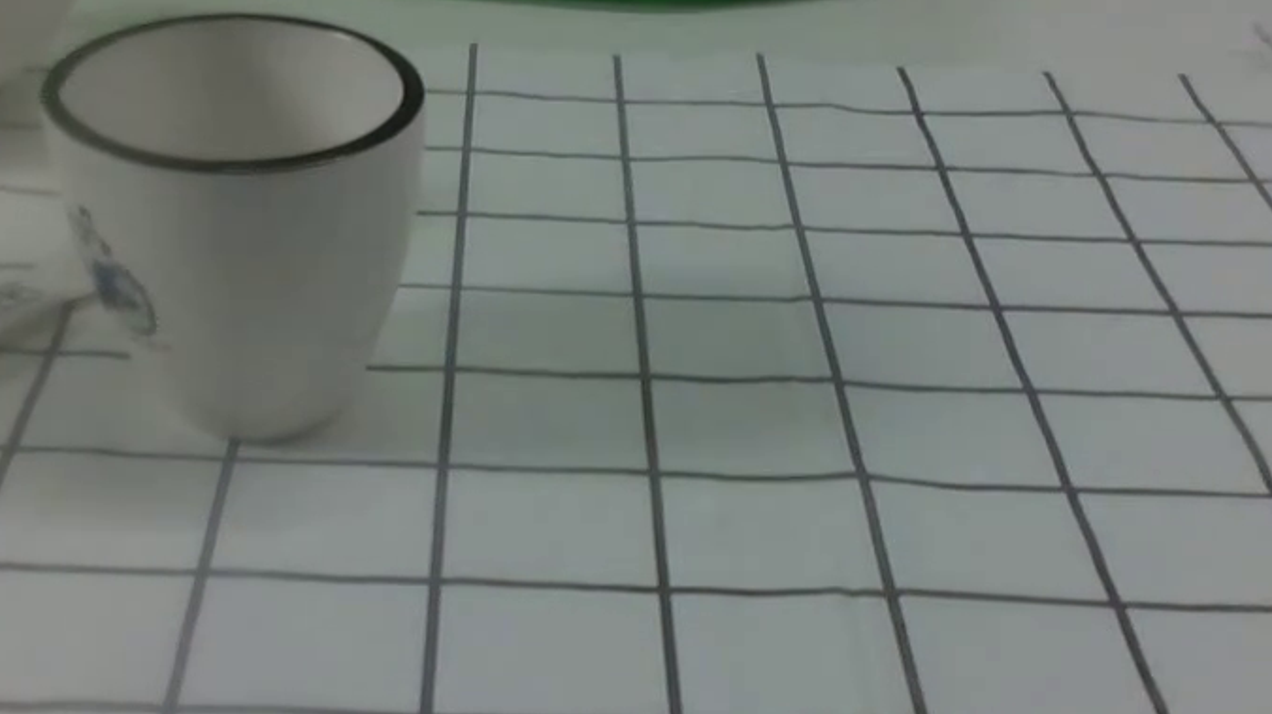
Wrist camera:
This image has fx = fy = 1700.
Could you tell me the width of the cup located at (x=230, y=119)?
3 inches
